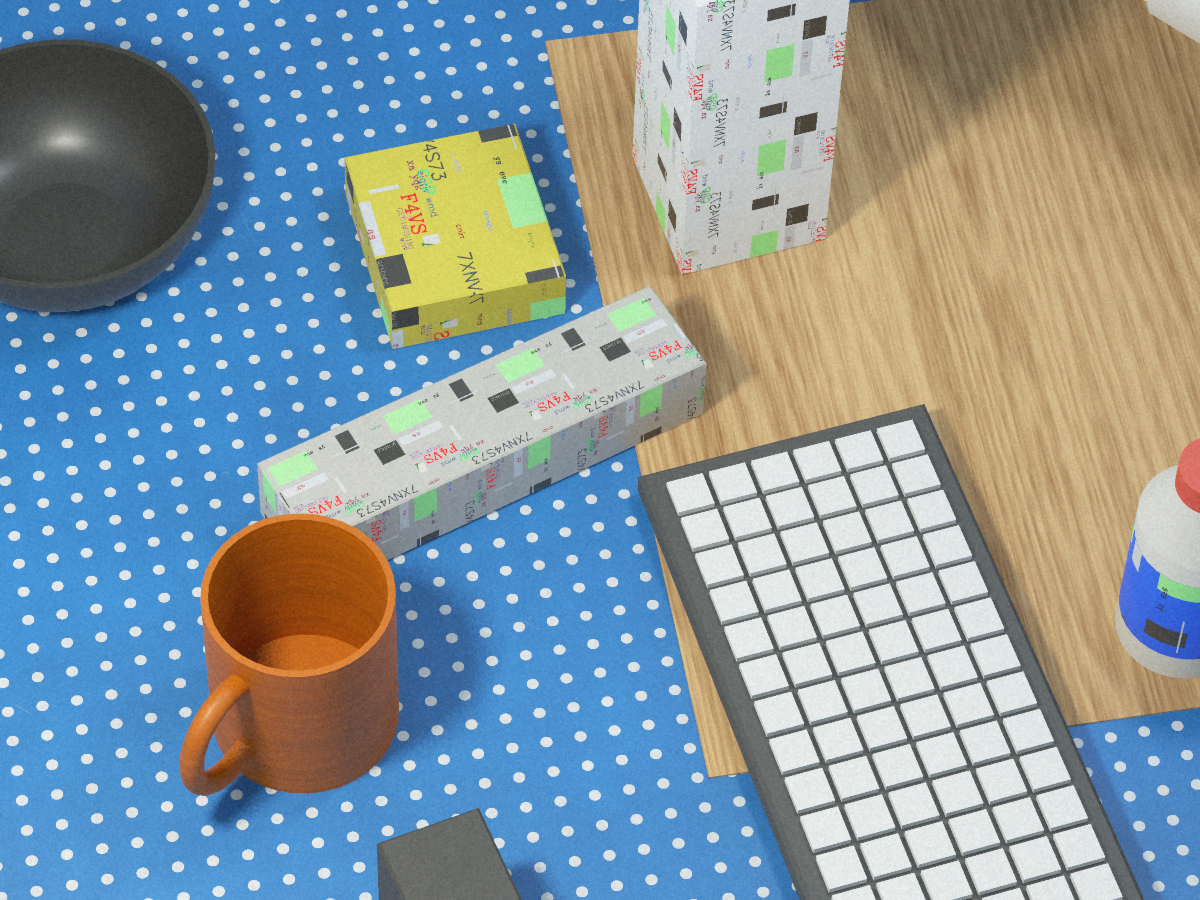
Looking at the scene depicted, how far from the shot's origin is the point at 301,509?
187.8 cm

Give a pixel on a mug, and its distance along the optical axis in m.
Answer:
[295, 622], 1.877 m

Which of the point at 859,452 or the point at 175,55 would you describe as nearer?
the point at 859,452

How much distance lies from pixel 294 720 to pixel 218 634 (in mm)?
48

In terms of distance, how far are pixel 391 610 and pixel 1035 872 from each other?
0.279 metres

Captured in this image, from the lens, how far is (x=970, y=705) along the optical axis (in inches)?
73.07

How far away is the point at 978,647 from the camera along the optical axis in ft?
6.143

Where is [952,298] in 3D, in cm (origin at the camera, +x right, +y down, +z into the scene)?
(15.6, -6.7, 199.6)

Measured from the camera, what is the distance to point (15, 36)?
6.796 feet

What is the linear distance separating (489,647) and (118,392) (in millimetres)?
207

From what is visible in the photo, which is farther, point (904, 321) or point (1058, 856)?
point (904, 321)

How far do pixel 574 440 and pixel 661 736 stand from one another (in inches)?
5.41

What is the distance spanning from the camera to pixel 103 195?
79.33 inches

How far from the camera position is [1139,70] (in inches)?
81.62

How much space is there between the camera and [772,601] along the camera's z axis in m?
1.883

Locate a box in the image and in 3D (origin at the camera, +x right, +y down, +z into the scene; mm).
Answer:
[496,428], at (-44, -9, 1903)

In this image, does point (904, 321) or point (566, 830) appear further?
point (904, 321)

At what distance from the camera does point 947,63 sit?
207.3 cm

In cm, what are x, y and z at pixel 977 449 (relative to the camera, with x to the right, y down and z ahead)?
(16.3, 0.0, 195.0)
